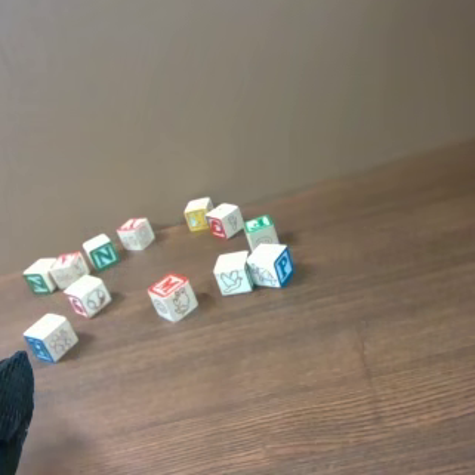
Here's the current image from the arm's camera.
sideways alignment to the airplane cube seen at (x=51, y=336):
196 mm to the left
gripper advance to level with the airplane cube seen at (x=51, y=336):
272 mm
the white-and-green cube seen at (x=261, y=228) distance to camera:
501 mm
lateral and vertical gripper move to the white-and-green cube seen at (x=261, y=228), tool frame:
7 mm to the left and 157 mm down
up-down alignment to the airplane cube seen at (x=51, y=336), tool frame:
215 mm down
